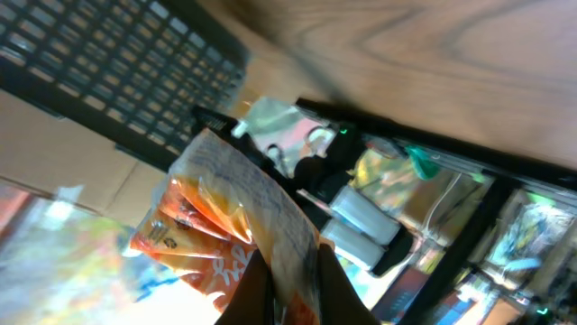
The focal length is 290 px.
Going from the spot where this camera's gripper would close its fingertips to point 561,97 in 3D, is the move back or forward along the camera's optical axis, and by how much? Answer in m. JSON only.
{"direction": "forward", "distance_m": 0.099}

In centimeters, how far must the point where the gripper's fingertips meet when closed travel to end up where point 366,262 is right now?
52.2

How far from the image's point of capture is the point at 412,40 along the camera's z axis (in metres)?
0.237

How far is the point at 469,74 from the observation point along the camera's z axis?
0.231 metres

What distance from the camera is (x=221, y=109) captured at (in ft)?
1.836

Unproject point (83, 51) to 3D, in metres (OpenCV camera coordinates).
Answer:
(-0.300, -0.162, 0.429)

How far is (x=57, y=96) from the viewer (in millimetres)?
429

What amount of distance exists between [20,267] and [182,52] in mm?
784

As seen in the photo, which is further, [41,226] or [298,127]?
[298,127]

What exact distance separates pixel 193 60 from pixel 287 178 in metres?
0.262

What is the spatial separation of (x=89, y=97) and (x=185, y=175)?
1.529ft

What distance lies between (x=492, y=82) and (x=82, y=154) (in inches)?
23.28

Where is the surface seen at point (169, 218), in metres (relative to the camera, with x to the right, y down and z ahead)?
(-0.037, 0.018, 0.093)

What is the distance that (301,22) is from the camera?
330mm

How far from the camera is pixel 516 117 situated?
24.3 cm

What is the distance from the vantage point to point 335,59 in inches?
14.31

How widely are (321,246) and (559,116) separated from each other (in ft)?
0.759

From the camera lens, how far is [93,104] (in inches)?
17.84

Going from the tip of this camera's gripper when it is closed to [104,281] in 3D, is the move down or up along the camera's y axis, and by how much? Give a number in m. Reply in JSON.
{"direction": "down", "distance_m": 0.332}

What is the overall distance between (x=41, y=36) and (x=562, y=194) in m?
0.661

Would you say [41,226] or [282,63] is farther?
[41,226]

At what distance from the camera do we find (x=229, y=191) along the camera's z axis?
0.276ft

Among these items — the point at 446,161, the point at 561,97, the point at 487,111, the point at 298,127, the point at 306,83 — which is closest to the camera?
the point at 561,97

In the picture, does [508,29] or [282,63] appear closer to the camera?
[508,29]

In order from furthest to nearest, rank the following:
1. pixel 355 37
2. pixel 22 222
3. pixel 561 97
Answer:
pixel 22 222 > pixel 355 37 > pixel 561 97

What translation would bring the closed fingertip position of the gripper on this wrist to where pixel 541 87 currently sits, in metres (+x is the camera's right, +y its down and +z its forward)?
(0.174, -0.085, 0.102)

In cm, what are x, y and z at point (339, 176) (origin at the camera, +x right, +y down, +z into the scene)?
(8.9, 2.5, 48.9)
